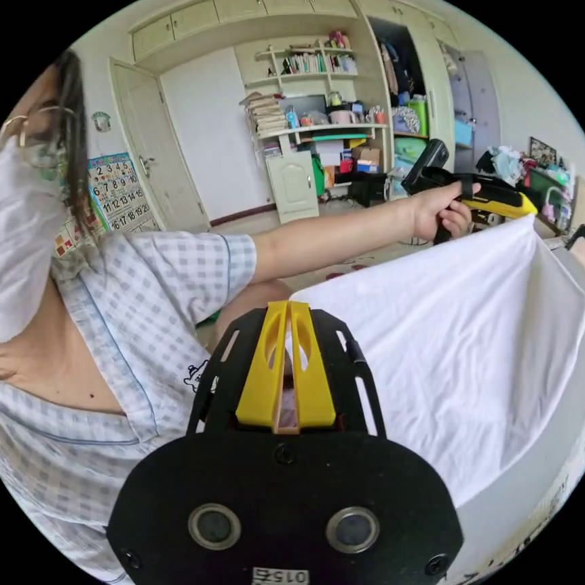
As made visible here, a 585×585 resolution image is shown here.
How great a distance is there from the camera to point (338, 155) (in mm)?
2129

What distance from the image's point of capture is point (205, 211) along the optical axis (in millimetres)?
2779

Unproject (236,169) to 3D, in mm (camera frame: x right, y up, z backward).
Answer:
(-793, 1801, -2388)

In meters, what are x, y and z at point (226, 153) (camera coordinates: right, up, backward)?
(-0.906, 1.979, -2.191)

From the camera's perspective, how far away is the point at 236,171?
2.416 meters

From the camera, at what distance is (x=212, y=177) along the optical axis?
95.06 inches

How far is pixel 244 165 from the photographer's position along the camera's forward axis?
236.2 centimetres

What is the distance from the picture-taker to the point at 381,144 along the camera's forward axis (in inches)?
71.76

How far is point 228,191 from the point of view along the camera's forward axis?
261.6 cm

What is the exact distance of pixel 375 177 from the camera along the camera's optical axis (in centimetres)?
196.3

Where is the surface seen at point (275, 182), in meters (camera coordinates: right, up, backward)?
(-0.184, 1.287, -2.021)

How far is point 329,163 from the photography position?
7.099ft
